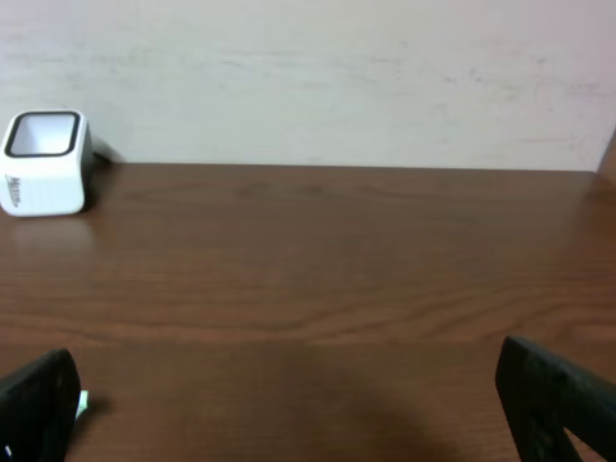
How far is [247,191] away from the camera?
0.535 metres

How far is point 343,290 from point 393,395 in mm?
112

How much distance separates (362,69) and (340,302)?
1.106 ft

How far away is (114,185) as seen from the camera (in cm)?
52.2

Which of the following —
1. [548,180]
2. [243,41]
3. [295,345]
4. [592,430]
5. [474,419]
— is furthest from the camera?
[548,180]

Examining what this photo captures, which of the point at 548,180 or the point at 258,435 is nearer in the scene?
the point at 258,435

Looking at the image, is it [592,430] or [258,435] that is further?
[258,435]

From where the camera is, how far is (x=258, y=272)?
39.2 centimetres

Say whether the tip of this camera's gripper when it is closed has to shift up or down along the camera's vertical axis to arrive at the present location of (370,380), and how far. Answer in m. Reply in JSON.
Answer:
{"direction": "down", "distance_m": 0.071}

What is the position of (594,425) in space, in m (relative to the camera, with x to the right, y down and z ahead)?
(0.046, 0.031, 0.070)

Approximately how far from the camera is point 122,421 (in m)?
0.251

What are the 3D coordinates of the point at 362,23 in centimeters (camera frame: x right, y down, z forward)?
(6.8, -26.1, 52.7)

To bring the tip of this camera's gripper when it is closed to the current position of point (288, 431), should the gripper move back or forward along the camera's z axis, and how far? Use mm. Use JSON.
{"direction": "forward", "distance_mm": 163}

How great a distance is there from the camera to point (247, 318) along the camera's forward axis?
0.338 m

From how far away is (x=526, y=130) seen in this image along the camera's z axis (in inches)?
24.83

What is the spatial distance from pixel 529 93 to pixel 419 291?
0.388m

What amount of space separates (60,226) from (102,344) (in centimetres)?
19.5

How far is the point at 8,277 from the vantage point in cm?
35.5

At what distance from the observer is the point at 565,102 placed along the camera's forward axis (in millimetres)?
615

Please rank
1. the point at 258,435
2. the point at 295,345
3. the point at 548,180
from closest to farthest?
the point at 258,435 → the point at 295,345 → the point at 548,180

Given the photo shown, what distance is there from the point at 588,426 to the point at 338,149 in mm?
560

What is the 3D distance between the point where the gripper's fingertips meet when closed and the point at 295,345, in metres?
0.230

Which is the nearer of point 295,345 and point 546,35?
point 295,345

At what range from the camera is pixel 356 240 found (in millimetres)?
455

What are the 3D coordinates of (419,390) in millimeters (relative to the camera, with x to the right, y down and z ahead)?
(76, 111, 295)

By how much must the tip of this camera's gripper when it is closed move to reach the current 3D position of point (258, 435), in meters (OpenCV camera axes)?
(-0.023, 0.091, 0.159)

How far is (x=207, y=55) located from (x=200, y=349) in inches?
15.17
